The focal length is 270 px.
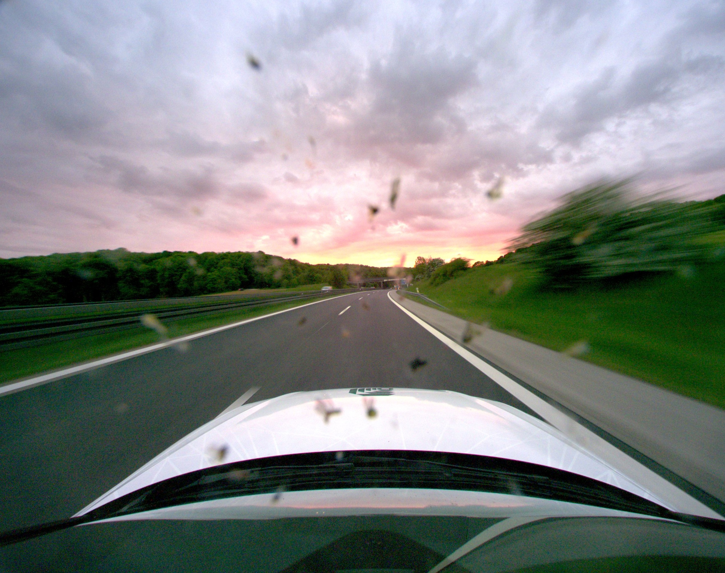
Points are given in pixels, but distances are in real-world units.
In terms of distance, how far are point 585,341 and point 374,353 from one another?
4815 mm

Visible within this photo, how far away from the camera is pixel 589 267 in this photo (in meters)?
12.2

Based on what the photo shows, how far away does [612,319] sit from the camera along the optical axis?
8.32m

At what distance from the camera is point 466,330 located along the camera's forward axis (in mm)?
9030

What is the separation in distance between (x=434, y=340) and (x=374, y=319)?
533 cm

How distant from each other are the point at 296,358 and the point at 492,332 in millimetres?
6160

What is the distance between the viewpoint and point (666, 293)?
329 inches

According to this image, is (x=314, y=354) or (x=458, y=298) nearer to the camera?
(x=314, y=354)

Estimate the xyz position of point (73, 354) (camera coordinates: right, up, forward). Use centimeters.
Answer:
(-629, -148, 581)

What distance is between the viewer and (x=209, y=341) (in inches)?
310

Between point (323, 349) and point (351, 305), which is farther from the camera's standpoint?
point (351, 305)

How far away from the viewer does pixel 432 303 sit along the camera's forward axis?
20816mm

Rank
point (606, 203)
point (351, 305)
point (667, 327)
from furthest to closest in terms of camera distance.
1. point (351, 305)
2. point (606, 203)
3. point (667, 327)

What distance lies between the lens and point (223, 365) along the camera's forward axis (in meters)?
5.32

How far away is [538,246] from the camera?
41.2 ft

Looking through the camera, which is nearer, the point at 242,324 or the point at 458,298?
the point at 242,324

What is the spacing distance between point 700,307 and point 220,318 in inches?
639

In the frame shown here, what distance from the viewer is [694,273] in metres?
8.35

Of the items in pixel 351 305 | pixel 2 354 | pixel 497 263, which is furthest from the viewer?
pixel 497 263

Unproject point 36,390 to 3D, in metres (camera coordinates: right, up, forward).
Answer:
(-5.05, -1.58, 4.14)

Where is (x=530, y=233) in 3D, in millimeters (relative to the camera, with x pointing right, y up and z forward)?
(7687, 2391, 12808)

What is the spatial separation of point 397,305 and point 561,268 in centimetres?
1149

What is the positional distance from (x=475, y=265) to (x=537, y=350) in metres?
34.8
